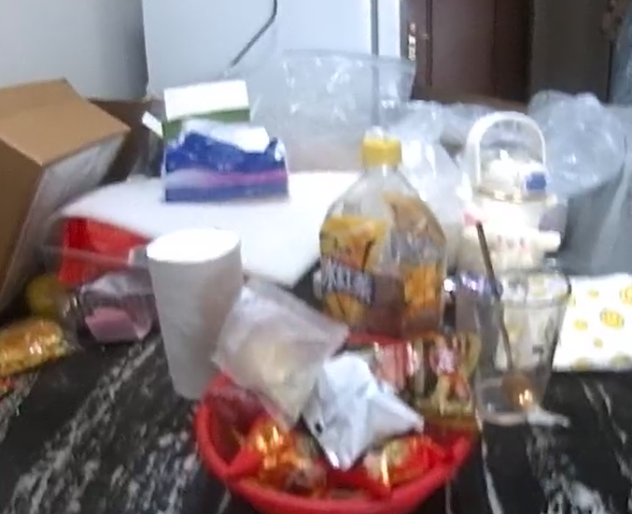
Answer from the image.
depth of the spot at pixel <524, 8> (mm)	3500
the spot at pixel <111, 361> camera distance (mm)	542
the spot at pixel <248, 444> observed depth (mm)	312
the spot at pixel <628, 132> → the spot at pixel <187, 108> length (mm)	613
